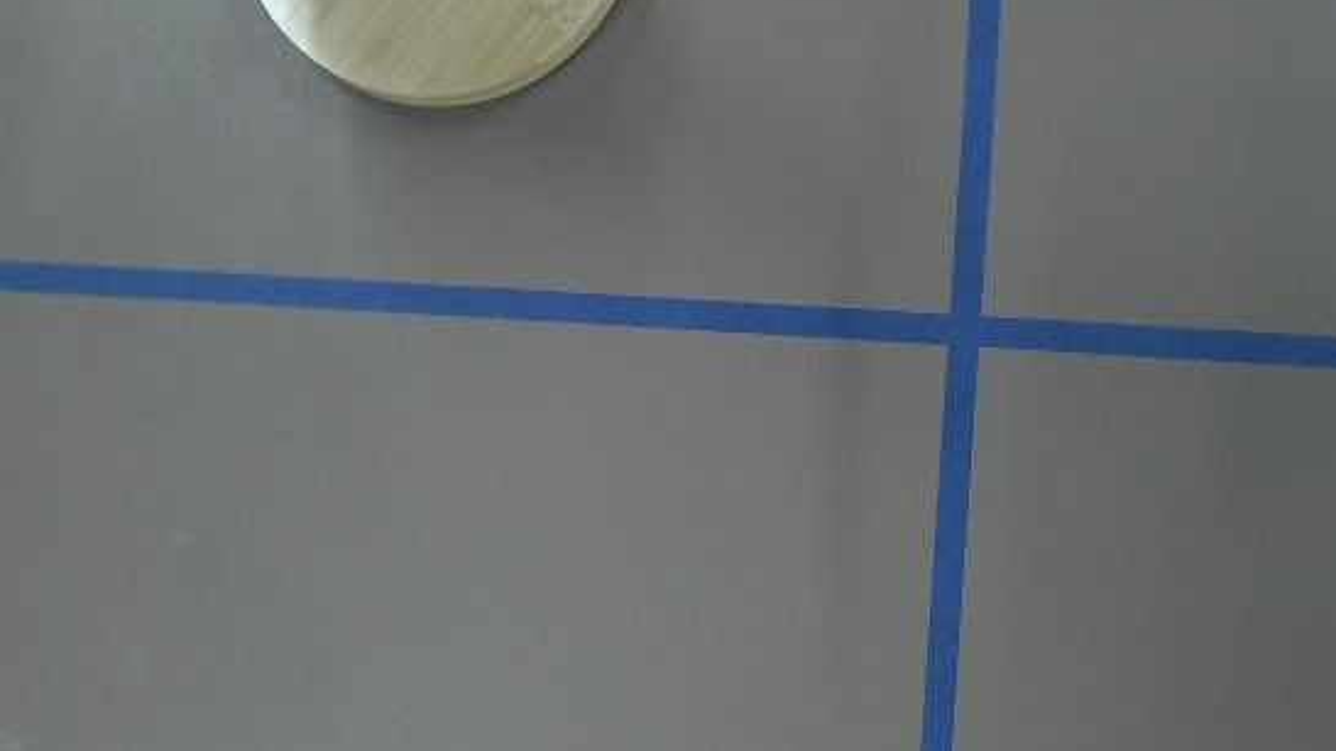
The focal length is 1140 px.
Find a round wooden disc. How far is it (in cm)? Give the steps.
Location: (444, 15)
Endpoints: (277, 24), (600, 24)
Size in the image = 600 - 277 = 323 px
Actual size ~ 10.2 cm
Depth = focal length * actual size / size in the image = 1140 * 10.2 / 323 = 36.0 cm
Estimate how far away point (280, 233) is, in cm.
36.9
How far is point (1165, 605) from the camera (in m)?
0.360
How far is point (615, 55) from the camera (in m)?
0.365
